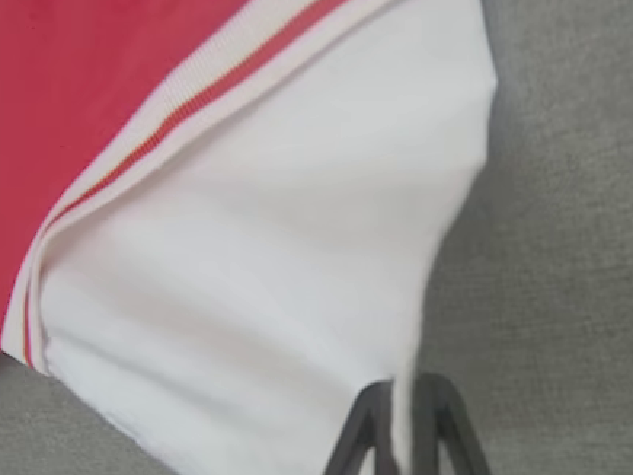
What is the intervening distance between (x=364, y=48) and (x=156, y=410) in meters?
0.090

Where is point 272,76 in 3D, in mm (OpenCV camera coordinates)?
(-8, -32, 147)

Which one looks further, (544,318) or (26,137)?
(26,137)

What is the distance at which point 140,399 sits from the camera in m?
0.166

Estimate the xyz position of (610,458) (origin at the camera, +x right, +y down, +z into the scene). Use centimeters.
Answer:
(5.5, 4.1, 12.8)

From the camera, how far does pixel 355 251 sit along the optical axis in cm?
13.9

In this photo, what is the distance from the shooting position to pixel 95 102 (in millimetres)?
181

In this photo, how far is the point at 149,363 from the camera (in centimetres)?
16.4

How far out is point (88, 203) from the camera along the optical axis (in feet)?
0.568

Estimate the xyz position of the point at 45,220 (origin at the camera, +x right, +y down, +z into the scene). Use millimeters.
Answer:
(-68, -4, 189)

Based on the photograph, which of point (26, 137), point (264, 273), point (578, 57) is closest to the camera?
point (578, 57)

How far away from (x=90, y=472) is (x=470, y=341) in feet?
0.423

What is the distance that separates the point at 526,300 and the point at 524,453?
31 millimetres

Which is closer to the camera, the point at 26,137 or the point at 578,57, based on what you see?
the point at 578,57

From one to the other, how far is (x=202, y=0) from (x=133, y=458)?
0.120 m

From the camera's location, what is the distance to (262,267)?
0.486 feet

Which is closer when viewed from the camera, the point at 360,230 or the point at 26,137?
the point at 360,230

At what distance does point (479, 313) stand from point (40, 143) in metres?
0.122

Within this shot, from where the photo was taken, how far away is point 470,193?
0.444ft

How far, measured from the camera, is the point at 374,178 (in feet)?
0.455

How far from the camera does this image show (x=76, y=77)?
0.187 metres

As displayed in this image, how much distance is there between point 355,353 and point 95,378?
7.3 cm

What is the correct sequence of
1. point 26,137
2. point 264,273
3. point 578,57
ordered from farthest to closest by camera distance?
point 26,137 > point 264,273 > point 578,57
